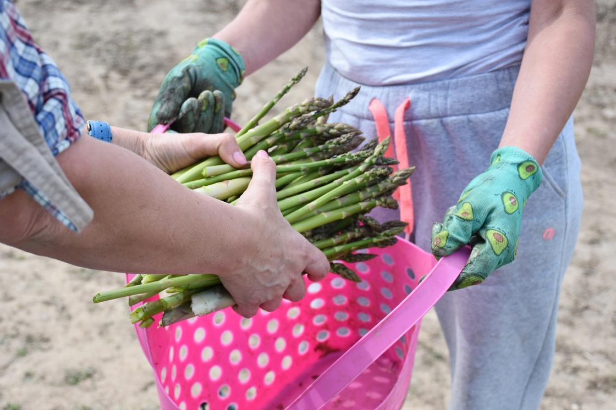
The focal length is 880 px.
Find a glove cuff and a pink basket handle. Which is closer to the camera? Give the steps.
Glove cuff: at (521, 165), depth ≈ 108.9 cm
Pink basket handle: at (372, 343), depth ≈ 97.0 cm
Comparison: 97.0 < 108.9
Closer to the camera: pink basket handle
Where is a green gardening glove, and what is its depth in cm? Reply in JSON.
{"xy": [489, 216], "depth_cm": 107.2}
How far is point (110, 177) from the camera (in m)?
0.88
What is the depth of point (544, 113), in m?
1.12
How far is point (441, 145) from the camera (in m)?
1.28
